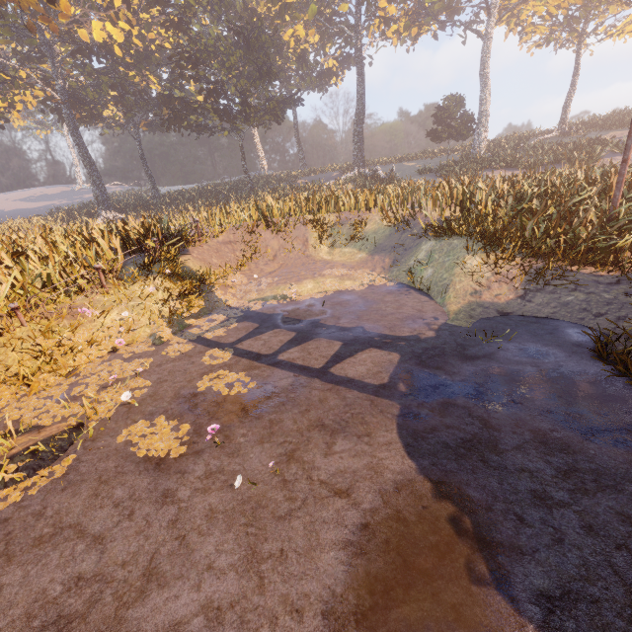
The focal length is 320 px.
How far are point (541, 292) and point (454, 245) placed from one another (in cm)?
265

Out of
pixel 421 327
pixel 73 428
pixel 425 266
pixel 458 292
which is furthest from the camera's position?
pixel 425 266

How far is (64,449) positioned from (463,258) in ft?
30.1

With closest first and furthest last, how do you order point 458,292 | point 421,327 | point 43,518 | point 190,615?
point 190,615 < point 43,518 < point 421,327 < point 458,292

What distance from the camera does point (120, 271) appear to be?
9.69 meters

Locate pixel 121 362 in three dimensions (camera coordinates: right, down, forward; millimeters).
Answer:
(-4222, 1021, 6875)

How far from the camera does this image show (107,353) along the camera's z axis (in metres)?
7.43

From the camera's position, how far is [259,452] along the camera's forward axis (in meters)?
4.09

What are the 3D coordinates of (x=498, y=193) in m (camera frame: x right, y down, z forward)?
(6.19, -4.18, 10.73)

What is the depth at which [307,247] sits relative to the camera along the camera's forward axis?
13.7 meters

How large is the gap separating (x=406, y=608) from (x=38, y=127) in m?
102

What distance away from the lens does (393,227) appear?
40.7ft

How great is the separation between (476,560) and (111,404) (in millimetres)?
5509

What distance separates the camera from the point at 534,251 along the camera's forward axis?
8008 mm

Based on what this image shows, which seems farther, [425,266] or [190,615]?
[425,266]

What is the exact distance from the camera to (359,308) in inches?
330

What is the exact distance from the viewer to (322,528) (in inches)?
122

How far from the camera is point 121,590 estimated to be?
2.79 meters

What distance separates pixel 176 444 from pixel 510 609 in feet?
13.0

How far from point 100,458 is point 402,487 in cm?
396

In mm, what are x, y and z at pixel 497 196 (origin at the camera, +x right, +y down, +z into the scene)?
(6142, -4067, 10711)

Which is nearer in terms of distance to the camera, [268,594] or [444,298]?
[268,594]

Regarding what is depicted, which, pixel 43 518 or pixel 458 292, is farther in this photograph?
pixel 458 292
